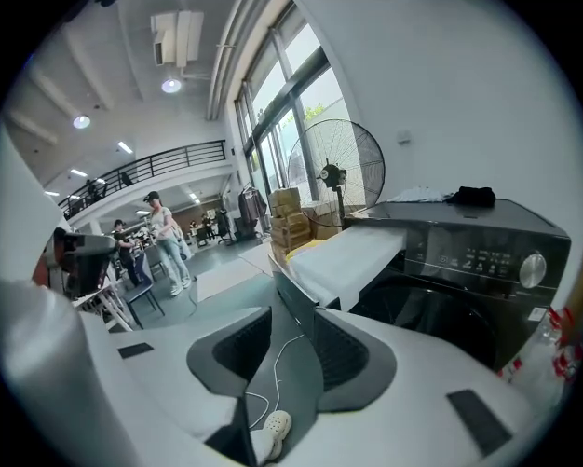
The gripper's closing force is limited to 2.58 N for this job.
1. Could you check which is nearer to the camera, the standing fan seen at (336, 168) or point (284, 180)?
standing fan seen at (336, 168)
2. Camera-to-point (224, 247) range (feet)? Number only.
13.6
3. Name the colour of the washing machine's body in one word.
Black
4. Find the real distance, not the image one, between the standing fan seen at (336, 168) and the spot seen at (354, 253). Give it in feet. Number only.
2.8
5. Tell me how far into the scene the spot seen at (354, 253) sits, measured from the camera. Give it in feet. Number only.
0.9
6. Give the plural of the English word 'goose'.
Geese
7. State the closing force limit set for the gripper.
2.58 N
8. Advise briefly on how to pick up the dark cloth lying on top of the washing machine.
Pinch a fold and lift gently
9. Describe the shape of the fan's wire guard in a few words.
Round, like a disc
